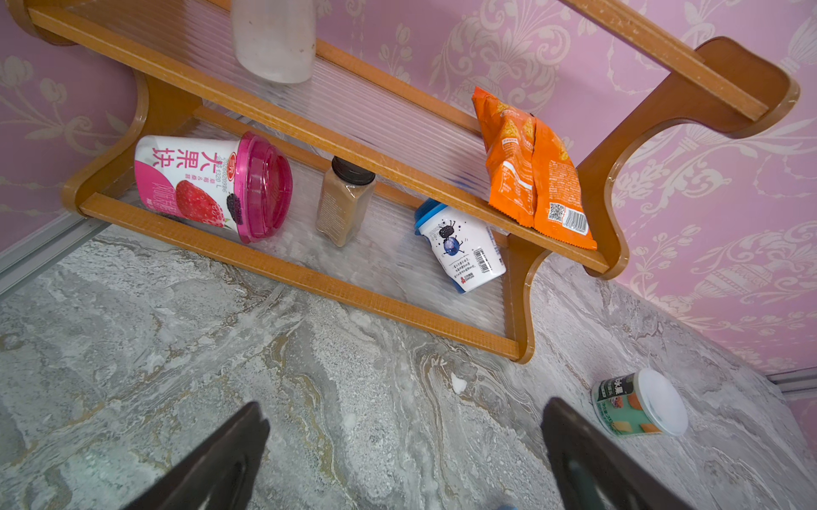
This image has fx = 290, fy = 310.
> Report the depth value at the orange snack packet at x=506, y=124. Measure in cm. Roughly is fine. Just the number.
26
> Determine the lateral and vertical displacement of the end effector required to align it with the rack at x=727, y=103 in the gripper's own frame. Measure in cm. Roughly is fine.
right by 22; up by 8
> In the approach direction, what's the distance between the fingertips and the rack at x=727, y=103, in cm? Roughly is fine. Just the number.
15
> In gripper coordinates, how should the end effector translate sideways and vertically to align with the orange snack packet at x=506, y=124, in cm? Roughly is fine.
right by 9; up by 7
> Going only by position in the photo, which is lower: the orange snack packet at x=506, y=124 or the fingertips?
the fingertips
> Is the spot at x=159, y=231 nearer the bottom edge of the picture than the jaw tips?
no
